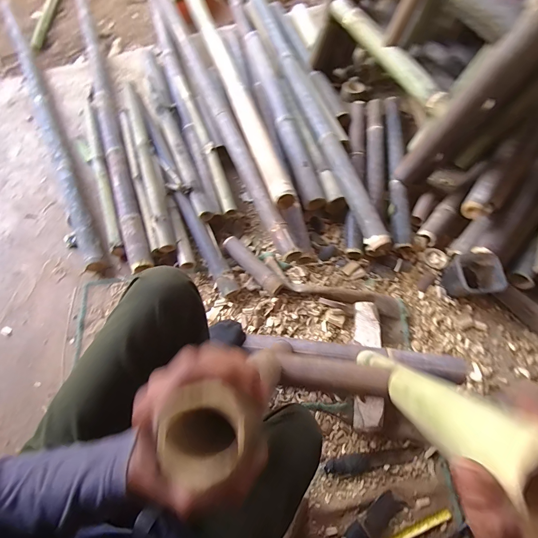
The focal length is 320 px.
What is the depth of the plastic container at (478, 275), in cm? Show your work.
Opposite edges: (441, 282), (508, 282)
Real size ≈ 19.4 cm
Size in pixels = 508 − 441 = 67 px
Depth = focal length × real size ÷ size in pixels = 320 × 19.4 ÷ 67 = 92.7 cm
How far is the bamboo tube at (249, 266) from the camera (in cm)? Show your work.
Opposite edges: (226, 238), (280, 291)
Real size ≈ 23.0 cm
Size in pixels = √((280 − 226)² + (291 − 238)²) = 76 px
Depth = focal length × real size ÷ size in pixels = 320 × 23.0 ÷ 76 = 96.8 cm
